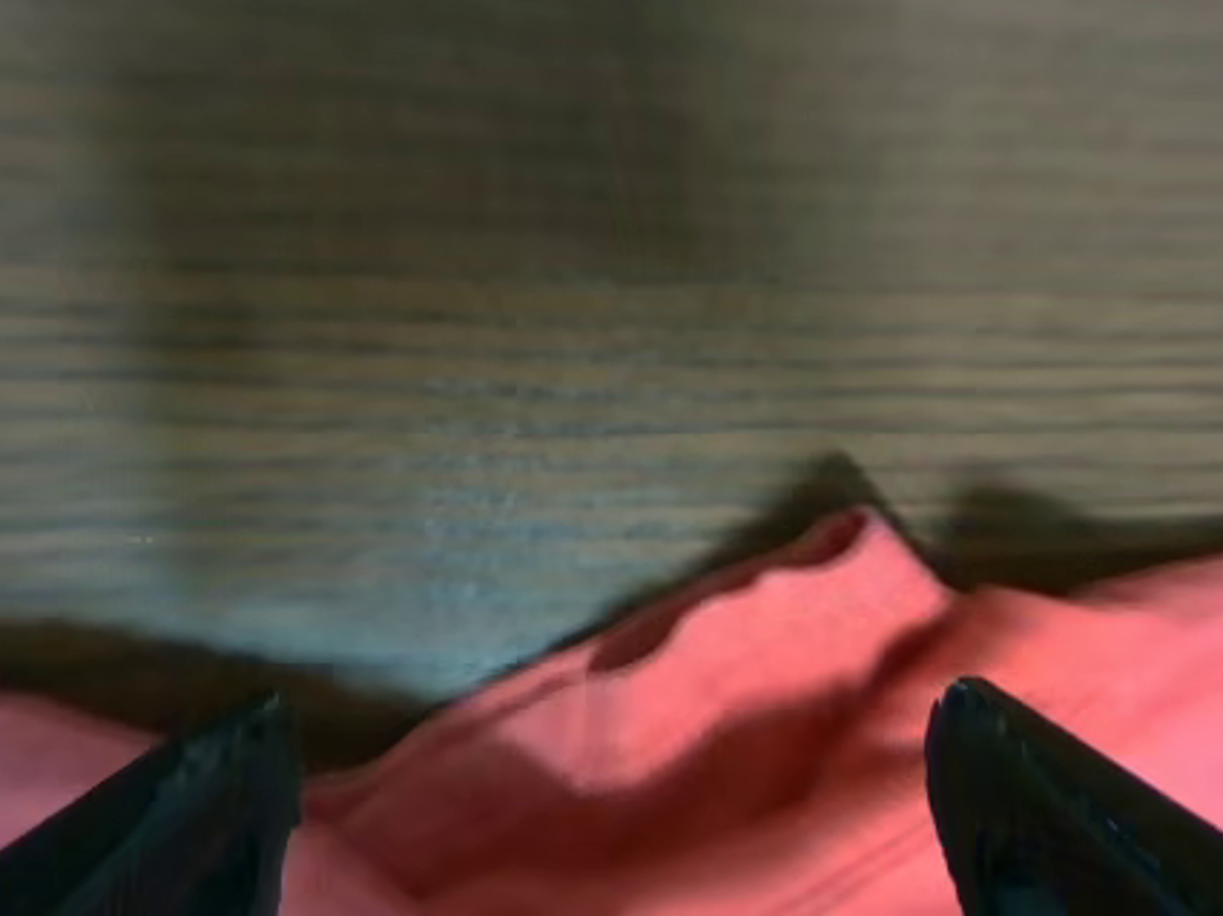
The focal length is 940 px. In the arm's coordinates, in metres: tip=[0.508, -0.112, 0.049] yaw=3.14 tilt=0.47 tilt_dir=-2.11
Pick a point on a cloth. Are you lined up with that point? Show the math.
Cloth: at (676, 773)
Where the gripper would land: (524, 594)
Offset right in the picture ≈ 0.025 m
Offset up in the picture ≈ -0.031 m
Picture right, in the arm's axes = (cos(yaw), sin(yaw)) = (cos(3.14), sin(3.14)) = (-1.000, 0.002)
Picture up, in the arm's axes = (-sin(yaw), cos(yaw)) = (-0.002, -1.000)
Move = offset right × picture right + offset up × picture up = 0.025 × (-1.000, 0.002) + (-0.031) × (-0.002, -1.000) = (-0.025, 0.031) m
Target = tip + move = (0.508, -0.112) + (-0.025, 0.031) = (0.483, -0.081) m
Length of the move = √((-0.025)² + 0.031²) = 0.040 m
Lined up (within 0.02 m)? 0.040 ≥ 0.02, so no
